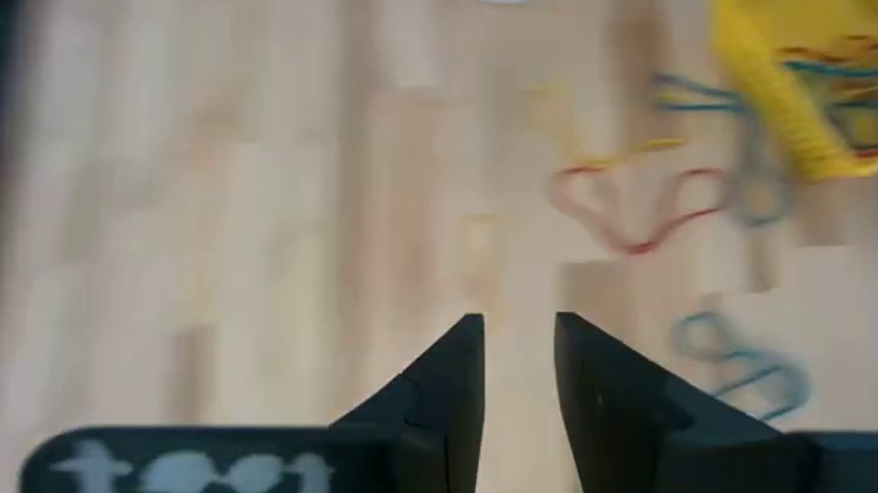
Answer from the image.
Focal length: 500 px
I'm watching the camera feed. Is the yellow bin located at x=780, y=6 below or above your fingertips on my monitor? Above.
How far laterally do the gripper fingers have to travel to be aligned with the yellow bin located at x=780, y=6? 197 mm to the right.
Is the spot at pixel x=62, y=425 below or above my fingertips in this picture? Below.
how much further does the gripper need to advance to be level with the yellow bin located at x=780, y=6 281 mm.
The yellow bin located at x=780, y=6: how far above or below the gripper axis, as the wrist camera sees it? 97 mm up.
